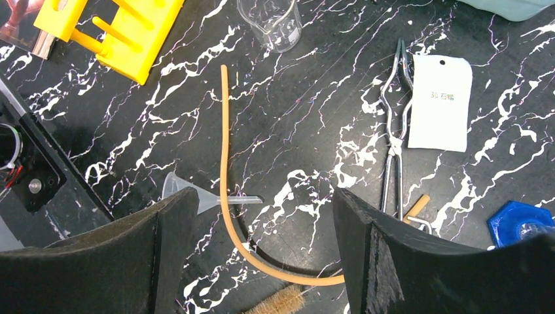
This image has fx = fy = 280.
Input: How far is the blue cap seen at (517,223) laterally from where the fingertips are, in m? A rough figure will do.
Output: right 0.23 m
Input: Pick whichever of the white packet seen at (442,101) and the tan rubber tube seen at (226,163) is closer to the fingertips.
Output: the tan rubber tube
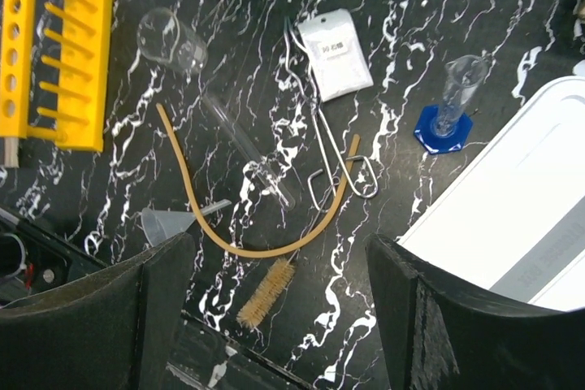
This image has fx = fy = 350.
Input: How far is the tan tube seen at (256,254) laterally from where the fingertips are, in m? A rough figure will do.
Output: left 0.04 m
